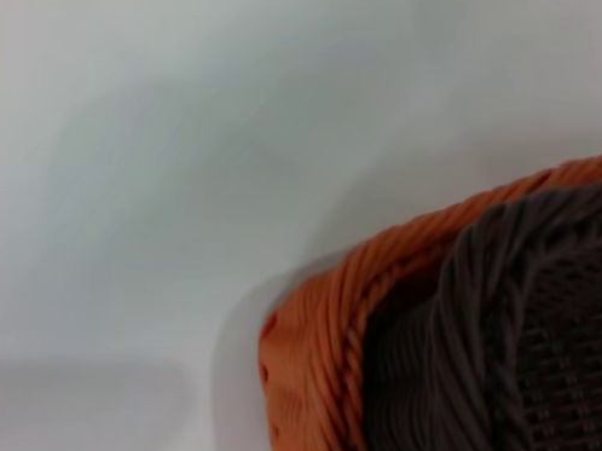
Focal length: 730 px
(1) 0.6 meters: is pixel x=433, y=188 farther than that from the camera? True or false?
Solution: false
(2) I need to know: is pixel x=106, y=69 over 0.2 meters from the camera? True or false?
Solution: true
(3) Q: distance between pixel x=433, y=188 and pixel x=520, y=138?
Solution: My estimate is 0.057 meters.
